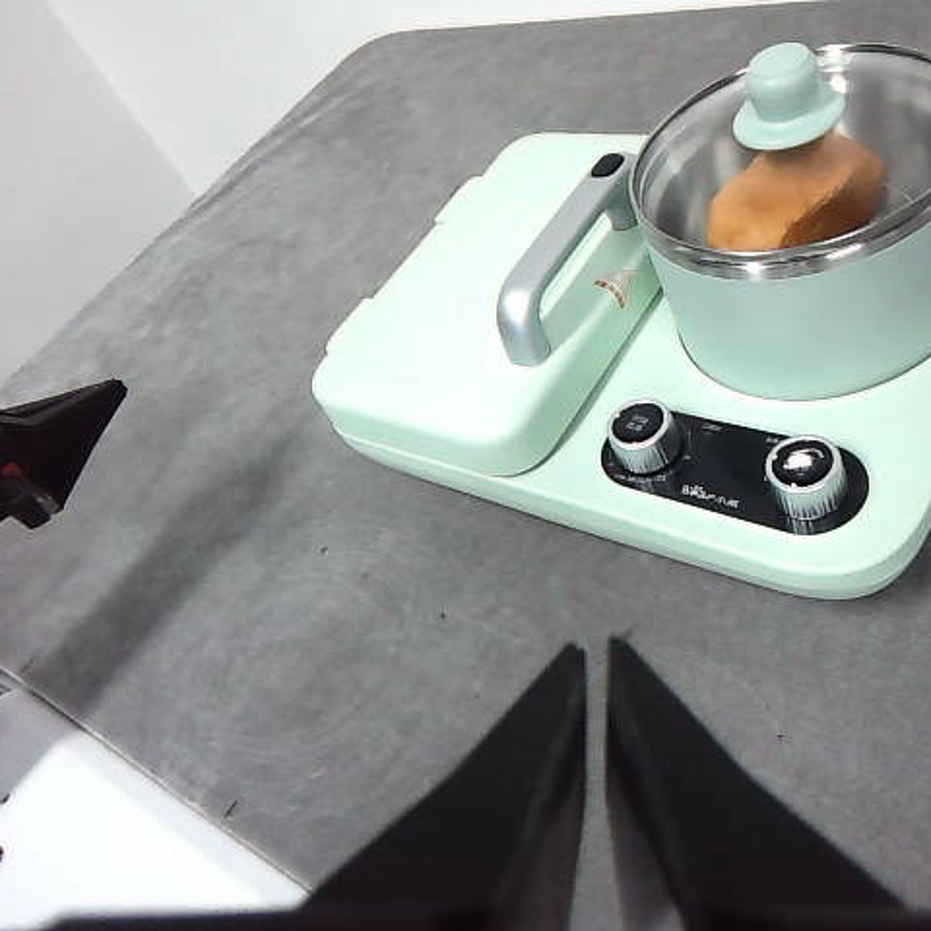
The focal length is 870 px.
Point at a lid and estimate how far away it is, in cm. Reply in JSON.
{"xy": [906, 105], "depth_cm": 40.8}
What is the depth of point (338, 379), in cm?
50.4
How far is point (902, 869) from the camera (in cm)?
33.8
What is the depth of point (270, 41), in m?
1.213
